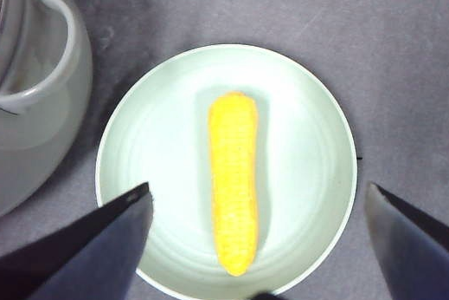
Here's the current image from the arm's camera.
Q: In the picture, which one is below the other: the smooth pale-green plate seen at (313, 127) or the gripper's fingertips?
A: the gripper's fingertips
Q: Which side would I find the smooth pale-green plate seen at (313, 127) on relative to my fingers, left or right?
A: right
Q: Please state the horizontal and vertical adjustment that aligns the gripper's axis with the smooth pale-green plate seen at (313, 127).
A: right by 0.046m, then down by 0.055m
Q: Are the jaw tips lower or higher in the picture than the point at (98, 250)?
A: higher
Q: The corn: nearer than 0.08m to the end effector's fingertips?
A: no
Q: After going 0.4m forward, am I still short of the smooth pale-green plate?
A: no
